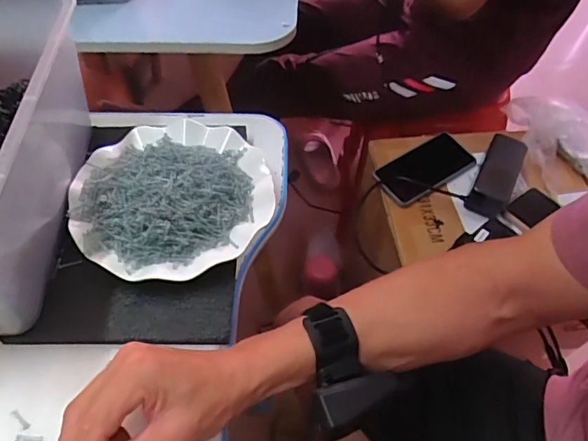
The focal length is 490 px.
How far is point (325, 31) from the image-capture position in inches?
42.46

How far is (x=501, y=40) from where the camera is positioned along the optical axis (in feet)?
2.48

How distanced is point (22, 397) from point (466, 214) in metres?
0.61

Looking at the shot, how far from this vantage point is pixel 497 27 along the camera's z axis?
72.8 cm

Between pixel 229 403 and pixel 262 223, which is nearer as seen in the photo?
pixel 229 403

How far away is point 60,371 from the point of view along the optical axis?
38.8cm

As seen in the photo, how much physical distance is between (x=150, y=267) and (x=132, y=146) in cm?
14.9

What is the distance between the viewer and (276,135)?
561mm

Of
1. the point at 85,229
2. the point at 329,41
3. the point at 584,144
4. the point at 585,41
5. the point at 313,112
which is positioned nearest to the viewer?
the point at 85,229

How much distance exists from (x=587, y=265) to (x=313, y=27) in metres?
0.86

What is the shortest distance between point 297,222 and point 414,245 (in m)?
0.46

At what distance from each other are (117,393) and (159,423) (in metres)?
0.03

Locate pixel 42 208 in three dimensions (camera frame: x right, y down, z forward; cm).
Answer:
(-22.7, -1.1, 43.8)

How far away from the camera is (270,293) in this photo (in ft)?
3.56

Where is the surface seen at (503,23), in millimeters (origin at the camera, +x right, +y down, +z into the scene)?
(313, -294, 726)

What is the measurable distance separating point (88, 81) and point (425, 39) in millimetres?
796

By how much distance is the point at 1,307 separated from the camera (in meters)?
0.36

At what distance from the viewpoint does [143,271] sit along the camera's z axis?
0.41m

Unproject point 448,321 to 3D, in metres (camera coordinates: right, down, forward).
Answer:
(0.123, 0.080, 0.388)

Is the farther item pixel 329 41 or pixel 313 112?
pixel 329 41

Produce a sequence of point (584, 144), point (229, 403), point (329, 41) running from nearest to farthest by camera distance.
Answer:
point (229, 403), point (584, 144), point (329, 41)

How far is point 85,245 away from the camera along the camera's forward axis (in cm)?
42.3

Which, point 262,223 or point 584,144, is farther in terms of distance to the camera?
point 584,144
